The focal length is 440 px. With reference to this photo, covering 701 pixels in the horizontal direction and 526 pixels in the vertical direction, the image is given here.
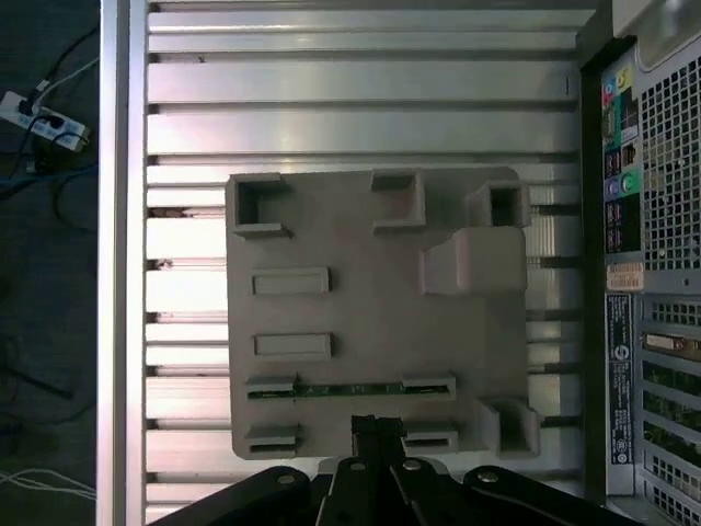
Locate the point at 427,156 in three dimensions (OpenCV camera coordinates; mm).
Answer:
(59, -85, 325)

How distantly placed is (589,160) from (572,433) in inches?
7.86

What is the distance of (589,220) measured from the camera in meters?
0.306

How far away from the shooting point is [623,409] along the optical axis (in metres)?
0.301

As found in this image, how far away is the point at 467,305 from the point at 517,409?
3.07 inches

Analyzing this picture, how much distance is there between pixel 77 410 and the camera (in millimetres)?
1118

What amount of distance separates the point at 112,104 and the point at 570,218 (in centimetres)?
35.6

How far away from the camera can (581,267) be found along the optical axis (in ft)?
1.053

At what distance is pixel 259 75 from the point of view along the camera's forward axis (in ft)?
1.074

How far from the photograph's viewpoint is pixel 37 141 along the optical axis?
1122mm

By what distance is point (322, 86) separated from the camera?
0.326 meters

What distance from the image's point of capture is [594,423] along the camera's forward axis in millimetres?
305

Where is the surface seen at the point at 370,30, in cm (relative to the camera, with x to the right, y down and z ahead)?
(1.7, -18.2, 32.8)

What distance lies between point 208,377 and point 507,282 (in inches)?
9.26

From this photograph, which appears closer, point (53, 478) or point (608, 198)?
point (608, 198)

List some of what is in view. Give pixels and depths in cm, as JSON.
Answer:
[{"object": "grey plate", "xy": [371, 318], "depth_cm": 31.5}, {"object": "ribbed metal table", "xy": [360, 88], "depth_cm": 32.6}]

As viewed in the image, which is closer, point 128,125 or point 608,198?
point 608,198

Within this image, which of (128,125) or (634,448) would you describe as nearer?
(634,448)
